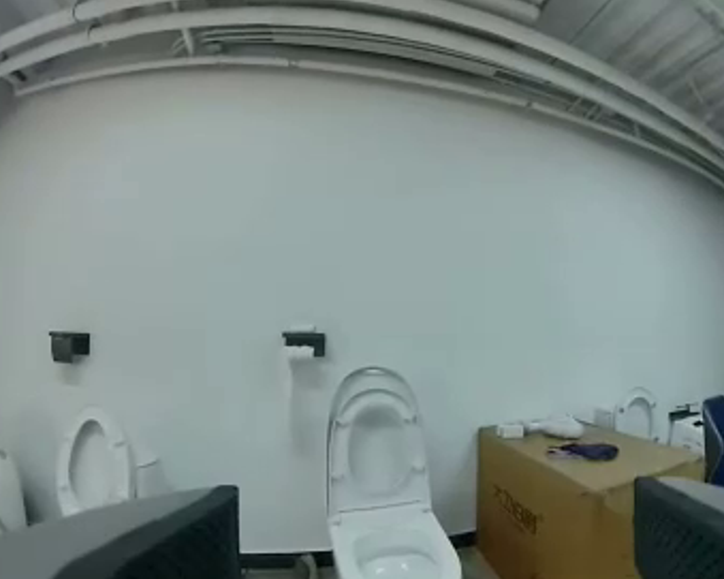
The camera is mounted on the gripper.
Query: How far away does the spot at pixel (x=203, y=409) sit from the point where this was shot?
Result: 1.34 m, roughly.
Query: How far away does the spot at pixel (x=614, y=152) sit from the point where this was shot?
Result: 1.78 m, roughly.
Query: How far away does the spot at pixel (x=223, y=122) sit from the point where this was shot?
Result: 1.57 m, roughly.
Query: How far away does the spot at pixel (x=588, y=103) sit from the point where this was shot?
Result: 1.62 m, roughly.
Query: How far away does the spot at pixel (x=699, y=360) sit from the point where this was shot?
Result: 1.58 m, roughly.
